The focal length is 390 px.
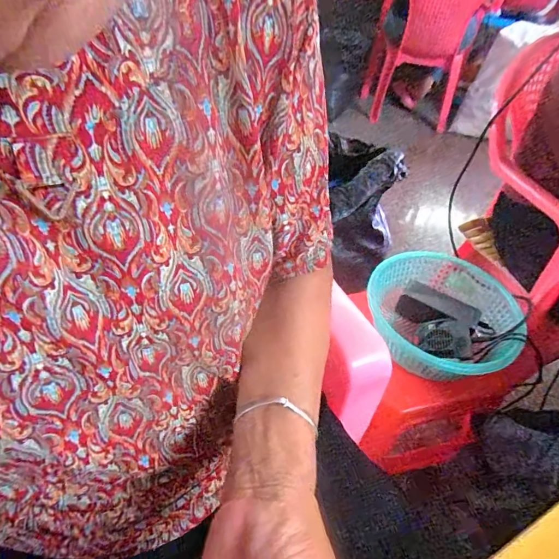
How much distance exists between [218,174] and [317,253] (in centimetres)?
12.8

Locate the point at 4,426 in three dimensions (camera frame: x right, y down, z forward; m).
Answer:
(-0.146, 0.078, 0.205)

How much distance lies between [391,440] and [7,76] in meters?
0.655

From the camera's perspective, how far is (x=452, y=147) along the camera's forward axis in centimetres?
187.2

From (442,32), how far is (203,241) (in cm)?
191.4

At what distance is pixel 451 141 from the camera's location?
1.900m

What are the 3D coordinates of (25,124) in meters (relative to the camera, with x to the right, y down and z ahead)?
(-0.099, -0.060, 0.151)

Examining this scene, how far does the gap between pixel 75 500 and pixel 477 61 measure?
8.123 ft

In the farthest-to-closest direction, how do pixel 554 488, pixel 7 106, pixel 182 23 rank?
pixel 554 488 > pixel 182 23 > pixel 7 106

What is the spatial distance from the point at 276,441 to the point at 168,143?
0.590 ft

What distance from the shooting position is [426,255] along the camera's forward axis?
673mm

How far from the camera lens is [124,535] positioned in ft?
0.962

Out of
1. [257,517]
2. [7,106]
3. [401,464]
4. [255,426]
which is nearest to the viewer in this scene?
[7,106]

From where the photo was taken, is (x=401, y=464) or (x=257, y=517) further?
(x=401, y=464)

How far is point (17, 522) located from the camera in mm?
280

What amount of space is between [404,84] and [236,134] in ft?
6.831

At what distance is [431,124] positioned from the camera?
6.405 feet

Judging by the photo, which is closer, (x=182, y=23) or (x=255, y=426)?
(x=182, y=23)

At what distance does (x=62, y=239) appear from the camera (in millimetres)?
187

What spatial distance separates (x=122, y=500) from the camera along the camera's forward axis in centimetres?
28.1

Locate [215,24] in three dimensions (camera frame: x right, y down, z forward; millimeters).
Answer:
(-31, -122, 186)

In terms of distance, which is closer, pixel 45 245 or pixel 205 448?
pixel 45 245

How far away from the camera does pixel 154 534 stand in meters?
0.309
